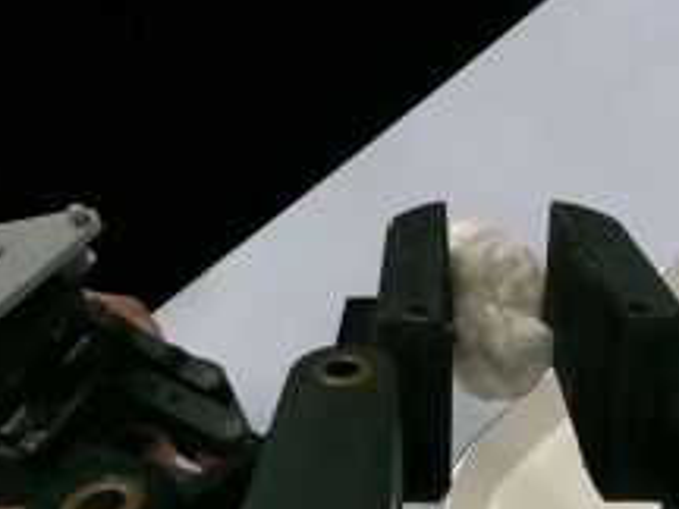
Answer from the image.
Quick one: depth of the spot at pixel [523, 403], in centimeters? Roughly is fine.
Roughly 25 centimeters from the viewpoint.

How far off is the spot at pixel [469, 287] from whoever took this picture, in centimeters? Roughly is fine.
9 centimeters, roughly.

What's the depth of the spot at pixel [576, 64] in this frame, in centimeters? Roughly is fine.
The camera is 45 centimeters from the spot at pixel [576, 64].

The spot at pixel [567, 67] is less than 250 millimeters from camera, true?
No

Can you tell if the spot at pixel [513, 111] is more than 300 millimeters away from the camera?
Yes

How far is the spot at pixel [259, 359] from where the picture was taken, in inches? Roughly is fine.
Depth: 17 inches.

